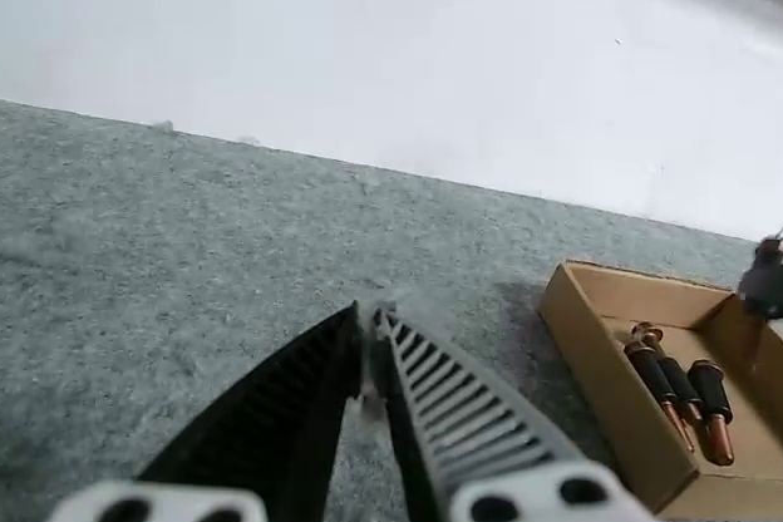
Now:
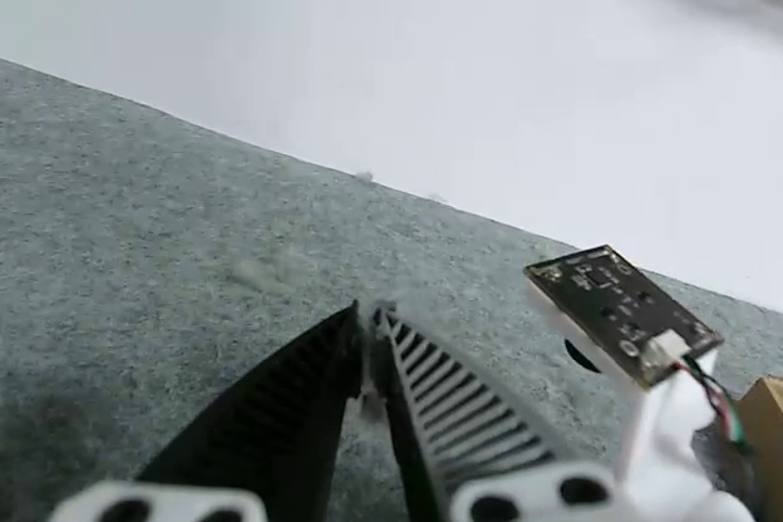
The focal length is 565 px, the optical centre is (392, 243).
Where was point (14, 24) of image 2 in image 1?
out of view
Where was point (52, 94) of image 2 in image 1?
out of view
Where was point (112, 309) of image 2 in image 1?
out of view
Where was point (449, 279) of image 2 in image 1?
[267, 220]
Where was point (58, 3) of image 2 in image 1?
out of view
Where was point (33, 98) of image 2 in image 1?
out of view
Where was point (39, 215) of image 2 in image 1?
out of view
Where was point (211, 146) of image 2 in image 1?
out of view
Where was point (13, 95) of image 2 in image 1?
out of view
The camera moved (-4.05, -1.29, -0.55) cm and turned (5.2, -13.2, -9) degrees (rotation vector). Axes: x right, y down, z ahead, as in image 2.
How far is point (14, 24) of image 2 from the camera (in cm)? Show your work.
Match in image 1: out of view, so can't triangulate
Depth by eye ≈ 50.3 cm
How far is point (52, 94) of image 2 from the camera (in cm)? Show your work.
Match in image 1: out of view, so can't triangulate
Depth by eye ≈ 50.5 cm
